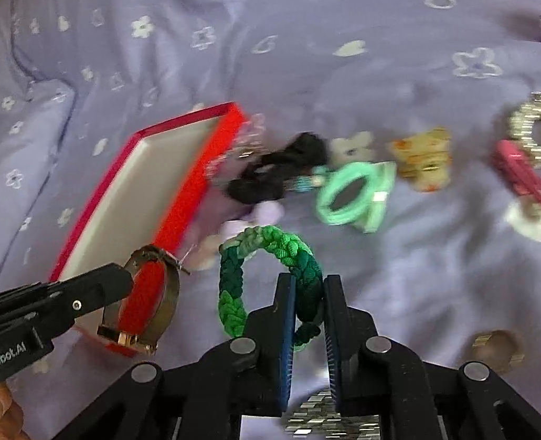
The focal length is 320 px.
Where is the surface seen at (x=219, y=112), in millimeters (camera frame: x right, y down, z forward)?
(-63, -127, 369)

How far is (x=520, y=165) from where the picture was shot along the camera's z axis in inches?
5.97

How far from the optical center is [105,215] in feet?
1.362

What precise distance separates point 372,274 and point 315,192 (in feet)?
0.283

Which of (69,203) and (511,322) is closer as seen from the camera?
(511,322)

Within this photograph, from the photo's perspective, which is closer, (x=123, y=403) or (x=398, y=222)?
(x=123, y=403)

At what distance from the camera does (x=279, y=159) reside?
238 mm

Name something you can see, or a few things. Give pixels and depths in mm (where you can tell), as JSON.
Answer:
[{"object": "pink clip", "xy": [527, 176], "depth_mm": 147}, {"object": "mint hair tie", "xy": [349, 194]}, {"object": "yellow flower clip", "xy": [425, 157], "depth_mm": 183}, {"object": "silver chain", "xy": [336, 428]}, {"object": "red box", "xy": [162, 197], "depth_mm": 359}, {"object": "black scrunchie", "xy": [278, 168], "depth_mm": 235}]

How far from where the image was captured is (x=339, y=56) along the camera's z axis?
315mm

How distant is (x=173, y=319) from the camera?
0.230 meters

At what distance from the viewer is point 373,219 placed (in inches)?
7.58

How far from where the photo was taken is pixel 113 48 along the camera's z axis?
1.764 feet

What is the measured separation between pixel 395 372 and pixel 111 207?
43.6 centimetres

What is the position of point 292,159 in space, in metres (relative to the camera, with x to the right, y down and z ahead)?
(0.016, -0.043, 0.228)

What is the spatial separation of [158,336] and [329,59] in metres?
0.315

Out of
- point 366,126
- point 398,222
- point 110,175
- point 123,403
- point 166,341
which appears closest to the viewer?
point 123,403

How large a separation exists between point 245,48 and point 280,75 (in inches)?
4.70

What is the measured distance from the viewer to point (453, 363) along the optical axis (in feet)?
0.415
